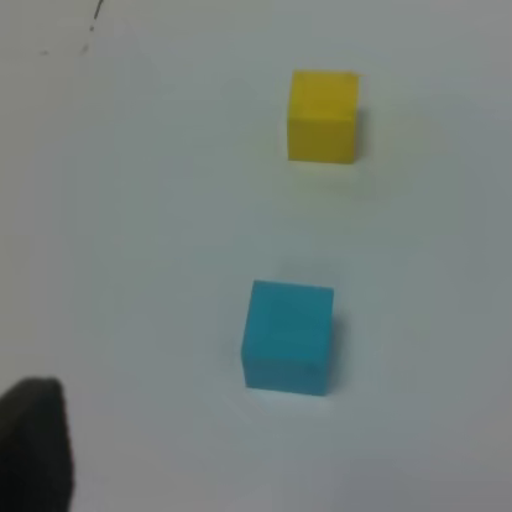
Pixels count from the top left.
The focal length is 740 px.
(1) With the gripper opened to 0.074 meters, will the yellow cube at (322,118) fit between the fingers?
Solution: Yes
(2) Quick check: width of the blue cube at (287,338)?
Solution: Around 0.040 meters
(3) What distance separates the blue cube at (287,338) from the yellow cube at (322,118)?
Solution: Around 0.145 meters
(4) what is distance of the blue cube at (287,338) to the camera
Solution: Around 0.341 meters
